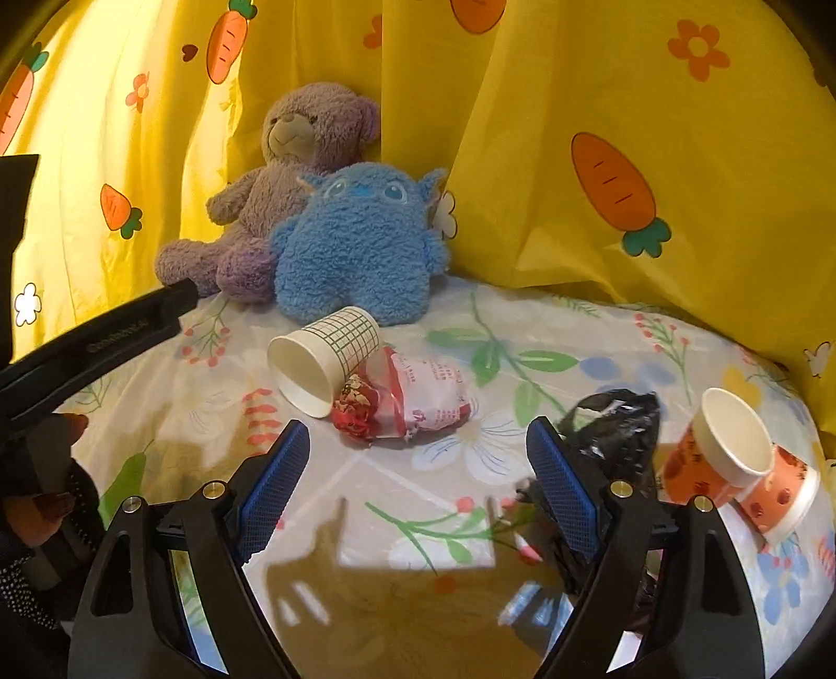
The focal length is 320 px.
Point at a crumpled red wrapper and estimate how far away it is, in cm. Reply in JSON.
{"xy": [413, 402], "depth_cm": 19.7}
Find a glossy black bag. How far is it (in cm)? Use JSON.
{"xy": [622, 434], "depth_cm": 11.1}
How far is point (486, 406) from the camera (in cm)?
24.2
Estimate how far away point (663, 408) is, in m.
0.225
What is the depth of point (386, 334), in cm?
30.8
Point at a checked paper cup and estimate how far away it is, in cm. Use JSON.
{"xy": [327, 361], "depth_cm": 20.4}
